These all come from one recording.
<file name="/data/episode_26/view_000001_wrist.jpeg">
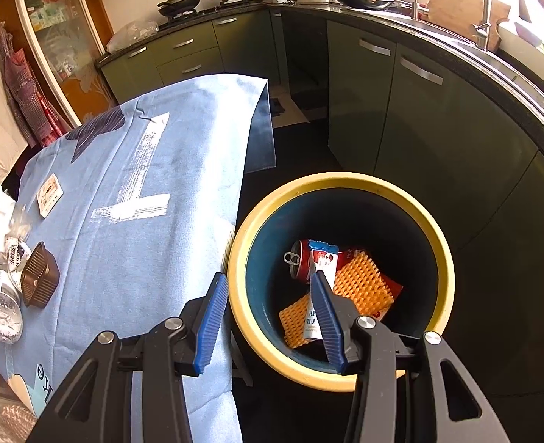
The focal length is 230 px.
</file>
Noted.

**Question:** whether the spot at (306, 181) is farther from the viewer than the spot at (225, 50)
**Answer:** No

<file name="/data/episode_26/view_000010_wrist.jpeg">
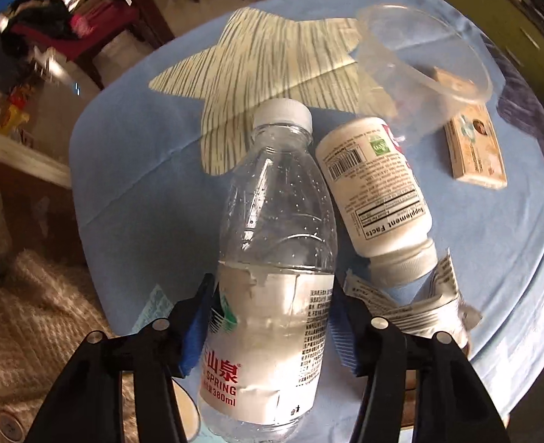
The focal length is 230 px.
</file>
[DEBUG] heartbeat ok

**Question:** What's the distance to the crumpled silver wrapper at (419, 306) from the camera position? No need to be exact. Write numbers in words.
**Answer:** Nine centimetres

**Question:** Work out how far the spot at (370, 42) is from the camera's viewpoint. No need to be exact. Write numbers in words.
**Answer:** Seventeen centimetres

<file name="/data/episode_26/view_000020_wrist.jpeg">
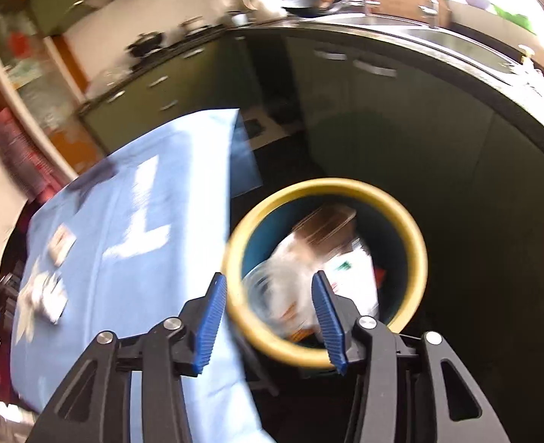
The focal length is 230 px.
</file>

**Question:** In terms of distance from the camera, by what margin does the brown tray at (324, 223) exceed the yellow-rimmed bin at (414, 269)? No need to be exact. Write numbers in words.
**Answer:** Nine centimetres

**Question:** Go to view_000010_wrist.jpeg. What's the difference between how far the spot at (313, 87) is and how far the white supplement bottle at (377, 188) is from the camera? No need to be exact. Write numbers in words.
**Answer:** Six centimetres

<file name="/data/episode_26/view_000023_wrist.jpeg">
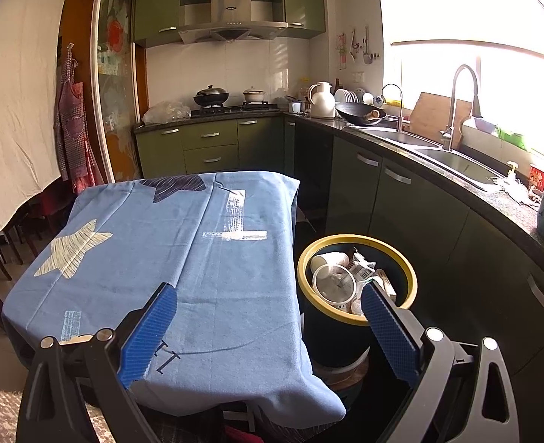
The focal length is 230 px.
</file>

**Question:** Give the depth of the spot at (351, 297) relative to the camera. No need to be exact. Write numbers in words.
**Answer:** Thirty-six centimetres

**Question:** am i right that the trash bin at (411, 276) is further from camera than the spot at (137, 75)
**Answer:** No

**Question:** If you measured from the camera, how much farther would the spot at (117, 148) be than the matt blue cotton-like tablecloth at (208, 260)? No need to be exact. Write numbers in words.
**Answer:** Ninety-five centimetres

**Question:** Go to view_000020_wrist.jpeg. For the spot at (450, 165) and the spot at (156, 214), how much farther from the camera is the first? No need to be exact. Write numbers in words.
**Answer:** Eight centimetres

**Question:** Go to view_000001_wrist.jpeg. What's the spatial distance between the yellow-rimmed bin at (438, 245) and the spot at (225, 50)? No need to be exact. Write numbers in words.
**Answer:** One hundred seventy-three centimetres

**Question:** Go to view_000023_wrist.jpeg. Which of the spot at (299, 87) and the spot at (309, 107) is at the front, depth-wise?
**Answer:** The spot at (309, 107)

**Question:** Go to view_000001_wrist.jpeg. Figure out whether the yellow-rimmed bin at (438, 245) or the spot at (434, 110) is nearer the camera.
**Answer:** The yellow-rimmed bin at (438, 245)

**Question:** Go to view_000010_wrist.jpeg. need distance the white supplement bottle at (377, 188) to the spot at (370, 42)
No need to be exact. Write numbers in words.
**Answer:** Eighteen centimetres

